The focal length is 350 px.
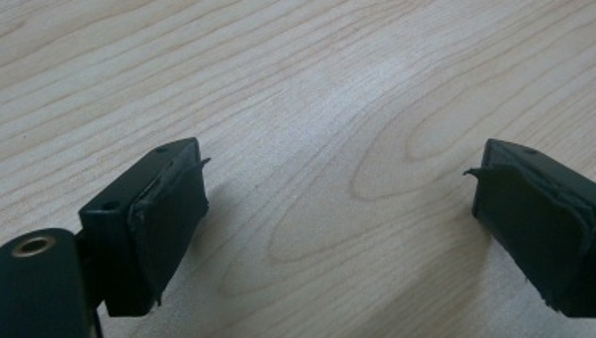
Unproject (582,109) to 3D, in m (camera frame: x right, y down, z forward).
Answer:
(0.098, -0.021, 0.114)

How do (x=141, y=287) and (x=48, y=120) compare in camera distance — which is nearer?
(x=141, y=287)

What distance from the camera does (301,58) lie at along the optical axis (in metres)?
0.125

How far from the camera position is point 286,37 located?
0.129 metres

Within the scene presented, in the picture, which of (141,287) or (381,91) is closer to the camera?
(141,287)

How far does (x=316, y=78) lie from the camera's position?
4.79 inches

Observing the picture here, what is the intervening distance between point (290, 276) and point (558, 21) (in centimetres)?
13.9

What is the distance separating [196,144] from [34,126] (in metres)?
0.068

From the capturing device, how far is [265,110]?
11.8 centimetres

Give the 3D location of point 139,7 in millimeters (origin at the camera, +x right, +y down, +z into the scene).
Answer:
(-62, -64, 138)

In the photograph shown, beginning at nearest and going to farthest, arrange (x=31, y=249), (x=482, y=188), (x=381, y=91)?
(x=31, y=249) → (x=482, y=188) → (x=381, y=91)

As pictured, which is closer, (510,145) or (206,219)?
(510,145)

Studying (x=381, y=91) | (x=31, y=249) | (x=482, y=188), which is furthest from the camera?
(x=381, y=91)

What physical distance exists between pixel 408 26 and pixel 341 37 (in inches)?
1.04

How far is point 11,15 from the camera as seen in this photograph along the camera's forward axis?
13.8cm

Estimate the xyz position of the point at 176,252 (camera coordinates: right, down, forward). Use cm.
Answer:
(-2.7, 1.9, 7.8)

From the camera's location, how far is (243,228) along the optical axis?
10.4cm

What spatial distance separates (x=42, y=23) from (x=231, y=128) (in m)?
0.090

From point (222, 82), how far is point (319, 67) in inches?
1.37

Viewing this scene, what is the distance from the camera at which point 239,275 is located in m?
0.099

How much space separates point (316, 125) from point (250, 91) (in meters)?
0.026

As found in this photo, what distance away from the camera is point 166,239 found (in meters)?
0.074

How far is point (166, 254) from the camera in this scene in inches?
2.92
